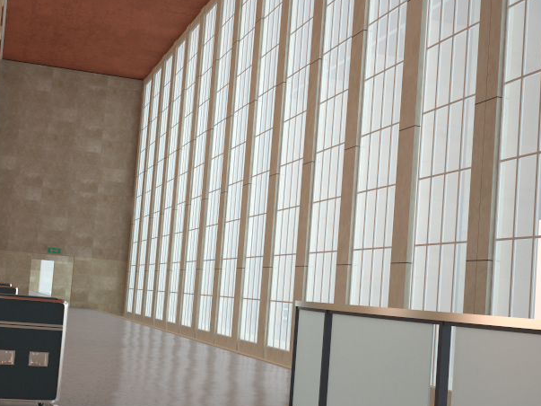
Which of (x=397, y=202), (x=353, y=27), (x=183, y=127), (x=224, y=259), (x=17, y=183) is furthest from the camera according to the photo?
(x=17, y=183)

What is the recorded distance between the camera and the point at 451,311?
60.2ft

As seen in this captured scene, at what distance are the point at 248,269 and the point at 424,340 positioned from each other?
2465cm

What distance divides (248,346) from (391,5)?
47.1ft

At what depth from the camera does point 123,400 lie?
40.0 ft

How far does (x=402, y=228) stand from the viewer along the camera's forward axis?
813 inches

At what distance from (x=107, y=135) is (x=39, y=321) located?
4971 cm

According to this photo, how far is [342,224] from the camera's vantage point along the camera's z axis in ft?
78.9

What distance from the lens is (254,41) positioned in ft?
113

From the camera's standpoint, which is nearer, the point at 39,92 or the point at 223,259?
the point at 223,259

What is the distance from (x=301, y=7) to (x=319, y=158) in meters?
6.62

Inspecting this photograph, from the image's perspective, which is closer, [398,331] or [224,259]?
[398,331]

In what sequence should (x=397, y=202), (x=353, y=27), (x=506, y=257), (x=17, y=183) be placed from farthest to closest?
(x=17, y=183), (x=353, y=27), (x=397, y=202), (x=506, y=257)

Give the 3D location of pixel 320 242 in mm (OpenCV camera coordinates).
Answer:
(1603, 1266, 25763)

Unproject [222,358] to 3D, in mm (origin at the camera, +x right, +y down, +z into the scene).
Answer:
(-1349, 4340, 21925)

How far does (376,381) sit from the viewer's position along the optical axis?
833cm

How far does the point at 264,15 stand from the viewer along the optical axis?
33.8 m

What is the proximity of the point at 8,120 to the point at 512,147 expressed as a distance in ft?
150

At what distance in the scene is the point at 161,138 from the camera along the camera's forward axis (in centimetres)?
5178

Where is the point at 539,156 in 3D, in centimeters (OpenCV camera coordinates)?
(529, -90, 1623)

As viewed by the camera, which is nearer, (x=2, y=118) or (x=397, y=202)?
(x=397, y=202)

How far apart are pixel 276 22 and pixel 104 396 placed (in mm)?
22584

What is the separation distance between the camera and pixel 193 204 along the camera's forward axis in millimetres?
41895
